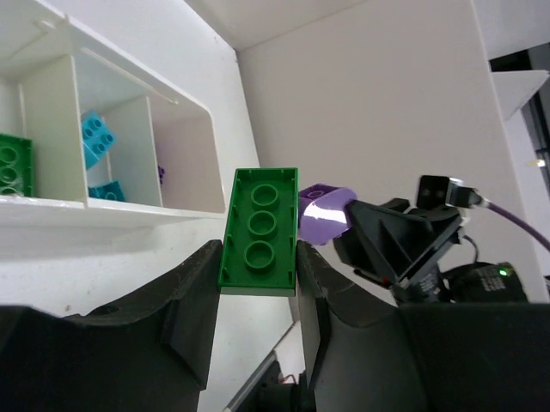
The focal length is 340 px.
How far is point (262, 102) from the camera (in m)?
0.872
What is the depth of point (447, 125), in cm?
72.9
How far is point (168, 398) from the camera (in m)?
0.074
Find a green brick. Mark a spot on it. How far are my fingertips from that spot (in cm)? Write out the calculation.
Where the fingertips would meet: pixel (263, 247), depth ≈ 14.9 cm
Green brick: pixel (259, 259), depth ≈ 13.9 cm
Forward = object depth - fingertip depth = 13.9 - 14.9 = -1.0 cm
Right of the fingertips ≈ -0.1 cm
Down from the fingertips ≈ 0.4 cm
Distance = √(forward² + right² + down²) = √((-1.0)² + (-0.1)² + 0.4²) = 1.1 cm
